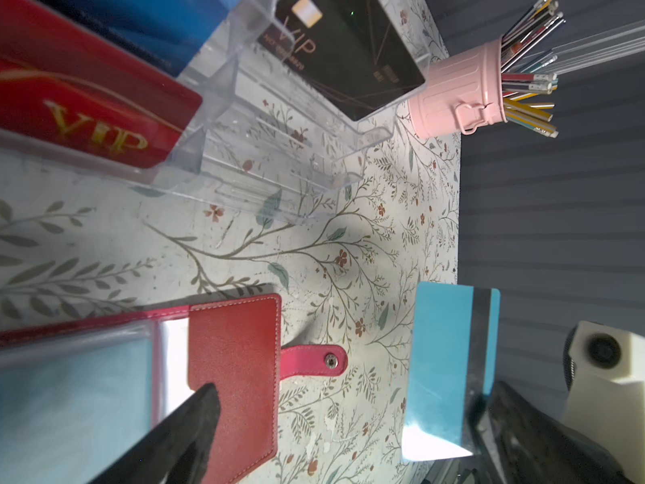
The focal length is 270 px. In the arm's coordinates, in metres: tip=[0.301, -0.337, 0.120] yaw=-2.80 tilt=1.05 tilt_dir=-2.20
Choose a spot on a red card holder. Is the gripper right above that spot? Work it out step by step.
Red card holder: pixel (237, 355)
Going straight down, the gripper lands at: (203, 347)
Offset right in the picture ≈ 0.021 m
Offset up in the picture ≈ -0.010 m
Picture right, in the arm's axes = (cos(yaw), sin(yaw)) = (cos(-2.80), sin(-2.80)) = (-0.942, -0.335)
Picture up, in the arm's axes = (-sin(yaw), cos(yaw)) = (0.335, -0.942)
Move = offset right · picture right + offset up · picture up = 0.021 · (-0.942, -0.335) + (-0.010) · (0.335, -0.942) = (-0.023, 0.002) m
Goal = tip + move = (0.301, -0.337) + (-0.023, 0.002) = (0.278, -0.335) m
Distance to move = √((-0.023)² + 0.002²) = 0.023 m
Lined up (within 0.02 m)? 0.023 ≥ 0.02, so no
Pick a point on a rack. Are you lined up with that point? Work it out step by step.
Rack: pixel (269, 150)
Going straight down, the gripper lands at: (203, 347)
Offset right in the picture ≈ 0.044 m
Offset up in the picture ≈ 0.116 m
Picture right, in the arm's axes = (cos(yaw), sin(yaw)) = (cos(-2.80), sin(-2.80)) = (-0.942, -0.335)
Picture up, in the arm's axes = (-sin(yaw), cos(yaw)) = (0.335, -0.942)
Move = offset right · picture right + offset up · picture up = 0.044 · (-0.942, -0.335) + 0.116 · (0.335, -0.942) = (-0.003, -0.124) m
Goal = tip + move = (0.301, -0.337) + (-0.003, -0.124) = (0.298, -0.461) m
Distance to move = √((-0.003)² + (-0.124)²) = 0.124 m
Lined up (within 0.02 m)? 0.124 ≥ 0.02, so no
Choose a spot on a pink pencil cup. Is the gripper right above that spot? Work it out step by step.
Pink pencil cup: pixel (460, 99)
Going straight down, the gripper lands at: (203, 347)
Offset right in the picture ≈ 0.274 m
Offset up in the picture ≈ 0.228 m
Picture right, in the arm's axes = (cos(yaw), sin(yaw)) = (cos(-2.80), sin(-2.80)) = (-0.942, -0.335)
Picture up, in the arm's axes = (-sin(yaw), cos(yaw)) = (0.335, -0.942)
Move = offset right · picture right + offset up · picture up = 0.274 · (-0.942, -0.335) + 0.228 · (0.335, -0.942) = (-0.182, -0.307) m
Goal = tip + move = (0.301, -0.337) + (-0.182, -0.307) = (0.119, -0.644) m
Distance to move = √((-0.182)² + (-0.307)²) = 0.357 m
Lined up (within 0.02 m)? 0.357 ≥ 0.02, so no
